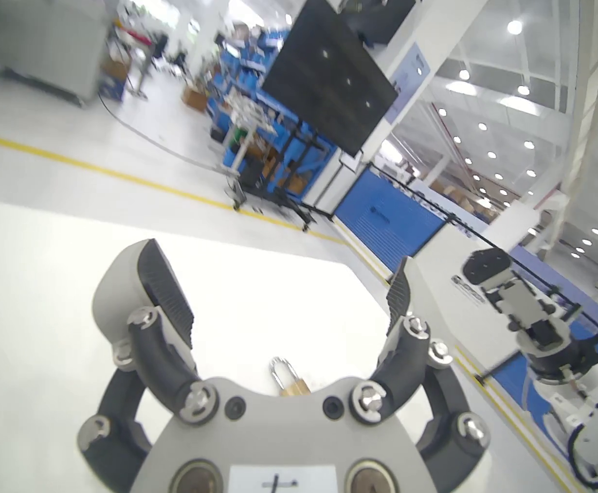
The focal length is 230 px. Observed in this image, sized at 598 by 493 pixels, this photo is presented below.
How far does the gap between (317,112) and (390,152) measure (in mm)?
4184

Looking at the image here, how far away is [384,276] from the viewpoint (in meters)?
3.176

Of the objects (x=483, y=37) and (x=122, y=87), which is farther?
(x=483, y=37)

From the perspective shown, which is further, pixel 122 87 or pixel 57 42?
pixel 122 87

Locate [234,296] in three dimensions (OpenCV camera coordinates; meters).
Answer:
(-0.108, 0.083, 0.383)

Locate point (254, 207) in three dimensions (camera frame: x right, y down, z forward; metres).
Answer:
(-0.510, -0.447, 2.640)

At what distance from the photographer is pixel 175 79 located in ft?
18.620

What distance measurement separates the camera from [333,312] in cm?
52.1

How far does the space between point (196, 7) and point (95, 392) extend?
751.2 centimetres

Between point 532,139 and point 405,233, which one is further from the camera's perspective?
point 532,139

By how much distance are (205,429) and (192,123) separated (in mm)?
4853

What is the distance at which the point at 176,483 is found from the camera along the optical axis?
46 mm

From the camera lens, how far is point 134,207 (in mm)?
1532

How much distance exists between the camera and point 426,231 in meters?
2.858

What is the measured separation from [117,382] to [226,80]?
6.177 meters

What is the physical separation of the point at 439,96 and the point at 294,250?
530.8cm

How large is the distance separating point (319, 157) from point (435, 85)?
13.062 ft

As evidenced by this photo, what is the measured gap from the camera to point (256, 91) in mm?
3799

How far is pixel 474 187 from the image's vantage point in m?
6.047

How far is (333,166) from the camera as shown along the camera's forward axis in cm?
306.3

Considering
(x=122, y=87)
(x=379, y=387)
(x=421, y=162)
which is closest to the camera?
(x=379, y=387)

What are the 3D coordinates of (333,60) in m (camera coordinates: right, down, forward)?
(0.282, -1.519, 1.849)

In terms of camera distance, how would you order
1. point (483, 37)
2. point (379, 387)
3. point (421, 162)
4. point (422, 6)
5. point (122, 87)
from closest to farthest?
point (379, 387) < point (422, 6) < point (122, 87) < point (483, 37) < point (421, 162)
